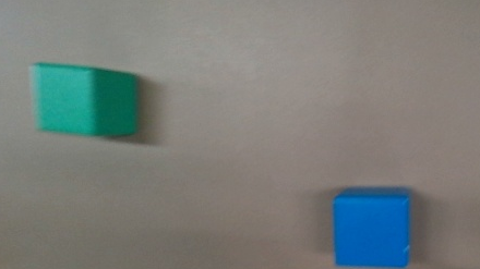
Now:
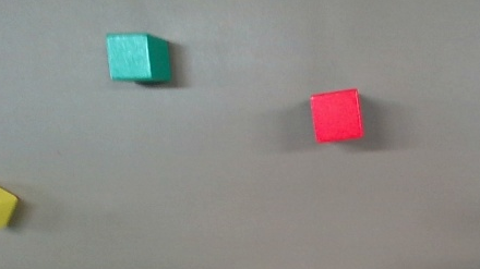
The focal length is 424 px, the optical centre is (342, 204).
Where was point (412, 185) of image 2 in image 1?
out of view
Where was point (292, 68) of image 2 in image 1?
[313, 136]
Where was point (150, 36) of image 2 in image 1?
[102, 71]
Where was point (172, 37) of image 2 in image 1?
[144, 71]
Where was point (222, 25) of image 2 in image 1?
[215, 60]
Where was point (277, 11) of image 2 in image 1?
[300, 47]
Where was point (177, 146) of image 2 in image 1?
[138, 226]
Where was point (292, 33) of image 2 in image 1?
[319, 83]
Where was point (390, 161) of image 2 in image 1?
out of view
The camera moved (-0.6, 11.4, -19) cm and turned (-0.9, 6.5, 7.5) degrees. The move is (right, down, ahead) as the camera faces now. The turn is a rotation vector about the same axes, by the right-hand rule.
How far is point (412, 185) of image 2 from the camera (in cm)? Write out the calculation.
Same point in image 1: out of view, so can't triangulate
Depth: about 53.5 cm
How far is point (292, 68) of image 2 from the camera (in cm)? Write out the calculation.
Same point in image 1: (313, 136)
Lens distortion: small
With the camera's turn undone = (313, 136) rotated by (0.9, -6.5, -7.5) degrees = (255, 136)
Parallax in y = 136 - 68 = 68 px
Pixels from centre = 136 - 204 = -68 px
Depth = (focal length * move down - pixels from centre * move ahead) / parallax = (424 * 11.4 - (-68) * (-19)) / 68 = (4833.6 - 1292) / 68 = 3541.6 / 68 = 52.1 cm
